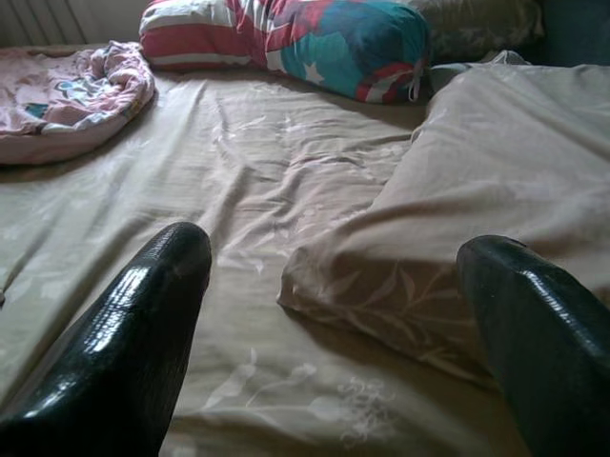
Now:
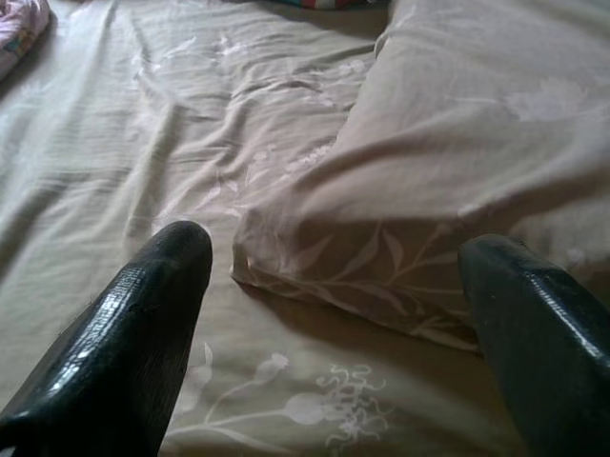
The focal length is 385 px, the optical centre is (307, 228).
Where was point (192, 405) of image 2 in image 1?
[235, 392]
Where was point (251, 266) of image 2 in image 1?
[295, 291]
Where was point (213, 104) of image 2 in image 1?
[274, 168]
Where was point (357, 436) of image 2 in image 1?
[367, 436]
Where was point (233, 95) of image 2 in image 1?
[291, 163]
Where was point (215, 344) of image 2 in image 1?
[260, 349]
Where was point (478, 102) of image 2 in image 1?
[485, 184]
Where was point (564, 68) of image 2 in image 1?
[557, 164]
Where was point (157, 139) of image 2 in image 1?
[229, 191]
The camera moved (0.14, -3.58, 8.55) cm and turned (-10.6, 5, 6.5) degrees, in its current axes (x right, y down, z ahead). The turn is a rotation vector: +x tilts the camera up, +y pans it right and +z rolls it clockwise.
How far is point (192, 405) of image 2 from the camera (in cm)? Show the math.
Match in image 1: (235, 392)
Lens distortion: small
With the camera's turn undone = (235, 392) rotated by (10.6, -5, -6.5) degrees = (219, 324)
Parallax in y = 324 − 405 = -81 px
Pixels from centre = 324 − 228 = 96 px
Depth = (focal length × move down − pixels from centre × move ahead) ÷ parallax = (385 × (-3.58) − 96 × 8.55) ÷ (-81) = (-1378.3 − 820.8) ÷ (-81) = -2199.1 ÷ (-81) = 27.1 cm
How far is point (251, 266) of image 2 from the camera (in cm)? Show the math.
Match in image 1: (295, 291)
Lens distortion: small
With the camera's turn undone = (295, 291) rotated by (10.6, -5, -6.5) degrees = (265, 222)
Parallax in y = 222 − 266 = -44 px
Pixels from centre = 222 − 228 = -6 px
Depth = (focal length × move down − pixels from centre × move ahead) ÷ parallax = (385 × (-3.58) − (-6) × 8.55) ÷ (-44) = (-1378.3 − (-51.3)) ÷ (-44) = -1327 ÷ (-44) = 30.2 cm
